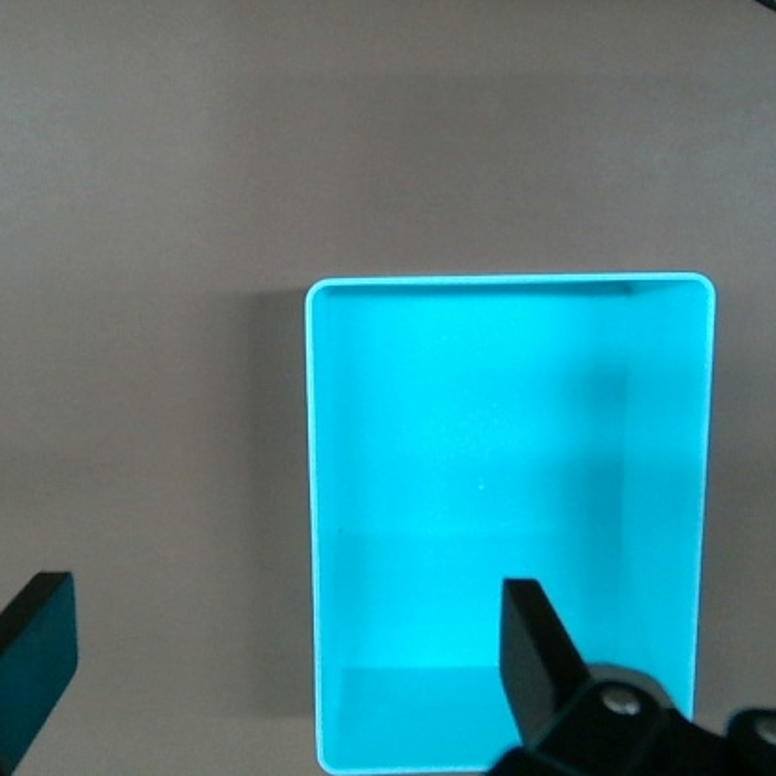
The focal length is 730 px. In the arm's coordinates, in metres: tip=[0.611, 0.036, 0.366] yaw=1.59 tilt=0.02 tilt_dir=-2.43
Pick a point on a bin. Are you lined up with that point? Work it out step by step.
Bin: at (487, 440)
Going straight down, the gripper lands at: (327, 363)
Offset right in the picture ~ 0.116 m
Offset up in the picture ~ -0.063 m
Picture right, in the arm's axes = (cos(yaw), sin(yaw)) = (cos(1.59), sin(1.59)) = (-0.019, 1.000)
Picture up, in the arm's axes = (-sin(yaw), cos(yaw)) = (-1.000, -0.019)
Move = offset right * picture right + offset up * picture up = 0.116 * (-0.019, 1.000) + (-0.063) * (-1.000, -0.019) = (0.061, 0.117) m
New position = tip + move = (0.611, 0.036) + (0.061, 0.117) = (0.672, 0.153) m
Length of the move = sqrt(0.061**2 + 0.117**2) = 0.132 m
Lined up (within 0.02 m)? 0.132 >= 0.02, so no
